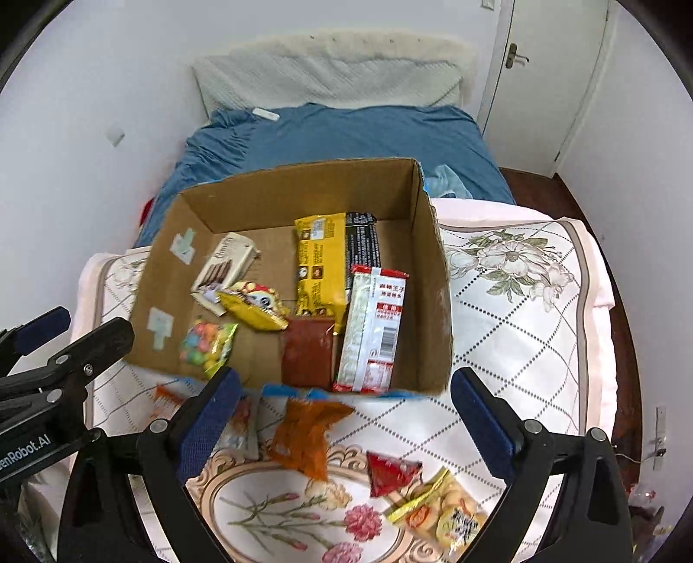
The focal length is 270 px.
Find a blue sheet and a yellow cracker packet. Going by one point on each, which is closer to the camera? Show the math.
Blue sheet: pixel (239, 141), depth: about 105.5 cm
Yellow cracker packet: pixel (321, 253), depth: about 31.0 cm
Depths: 31.0 < 105.5
Answer: yellow cracker packet
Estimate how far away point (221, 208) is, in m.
0.35
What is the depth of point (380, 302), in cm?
27.3
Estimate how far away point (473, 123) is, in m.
1.05
